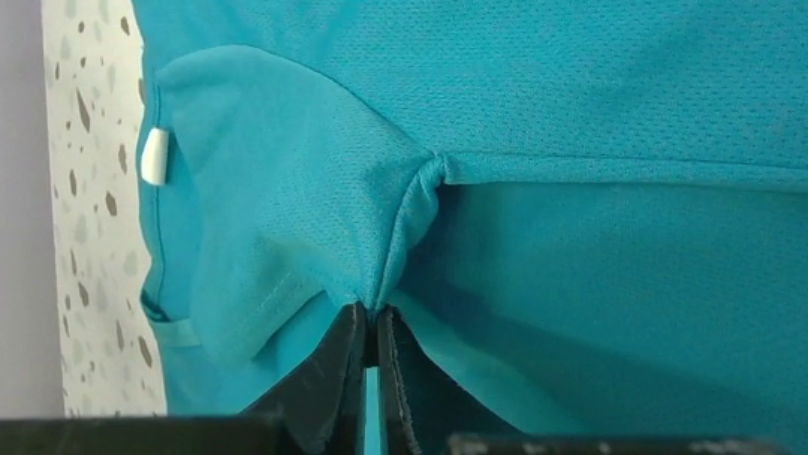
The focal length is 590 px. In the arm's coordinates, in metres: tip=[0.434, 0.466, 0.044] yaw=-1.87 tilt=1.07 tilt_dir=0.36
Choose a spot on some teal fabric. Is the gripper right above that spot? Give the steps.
Teal fabric: at (537, 114)
Going straight down, the gripper lands at: (426, 310)
Offset right in the image: about 0.036 m
Offset up in the image: about 0.049 m
Image right, in the arm's axes = (cos(yaw), sin(yaw)) = (cos(-1.87), sin(-1.87)) = (-0.295, -0.956)
Image up, in the arm's axes = (-sin(yaw), cos(yaw)) = (0.956, -0.295)
Move = offset right * image right + offset up * image up = 0.036 * (-0.295, -0.956) + 0.049 * (0.956, -0.295) = (0.036, -0.049) m
Goal = tip + move = (0.434, 0.466) + (0.036, -0.049) = (0.470, 0.417) m
Distance to move = sqrt(0.036^2 + (-0.049)^2) = 0.061 m
Lined up (within 0.02 m)? 0.061 >= 0.02, so no
